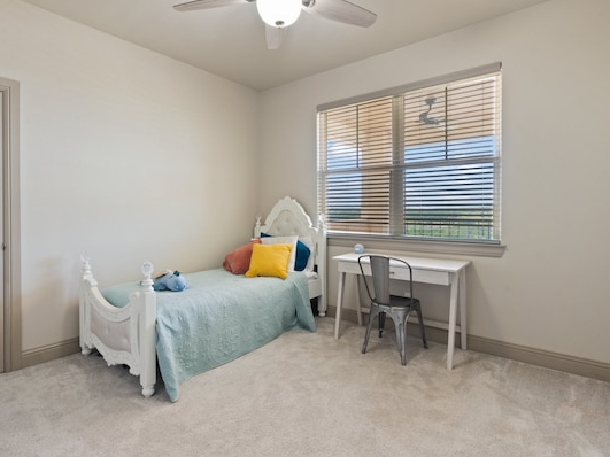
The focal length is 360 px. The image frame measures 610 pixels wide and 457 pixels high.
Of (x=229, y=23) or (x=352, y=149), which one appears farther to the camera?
(x=352, y=149)

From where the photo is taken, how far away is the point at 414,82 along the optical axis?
10.8ft

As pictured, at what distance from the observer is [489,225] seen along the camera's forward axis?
297 centimetres

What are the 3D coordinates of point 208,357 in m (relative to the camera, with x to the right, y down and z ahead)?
(-0.70, 0.93, 2.57)

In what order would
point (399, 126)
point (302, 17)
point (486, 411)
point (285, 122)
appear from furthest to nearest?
point (285, 122) > point (399, 126) > point (302, 17) > point (486, 411)

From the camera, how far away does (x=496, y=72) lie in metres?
2.90

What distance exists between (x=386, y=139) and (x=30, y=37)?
9.87ft

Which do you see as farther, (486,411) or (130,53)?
(130,53)

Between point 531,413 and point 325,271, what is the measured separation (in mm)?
2159

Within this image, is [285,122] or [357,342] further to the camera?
[285,122]

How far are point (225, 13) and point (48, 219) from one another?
2.07m

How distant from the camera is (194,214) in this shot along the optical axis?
3.79m

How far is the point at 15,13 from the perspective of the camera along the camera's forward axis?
8.16 feet

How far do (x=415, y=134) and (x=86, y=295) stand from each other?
3.09 meters

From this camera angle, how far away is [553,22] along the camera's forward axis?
2655 millimetres

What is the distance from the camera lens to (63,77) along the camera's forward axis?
274 cm

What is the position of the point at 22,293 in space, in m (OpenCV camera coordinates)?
(-2.08, 0.48, 2.57)

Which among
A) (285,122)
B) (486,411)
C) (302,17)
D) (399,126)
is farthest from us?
(285,122)

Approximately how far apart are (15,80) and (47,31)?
0.47 meters

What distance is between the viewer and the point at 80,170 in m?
2.86

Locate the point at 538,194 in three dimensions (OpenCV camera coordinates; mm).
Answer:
(1718, -250, 2745)

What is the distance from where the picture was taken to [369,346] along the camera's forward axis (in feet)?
10.2

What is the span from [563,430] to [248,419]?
1.68 meters
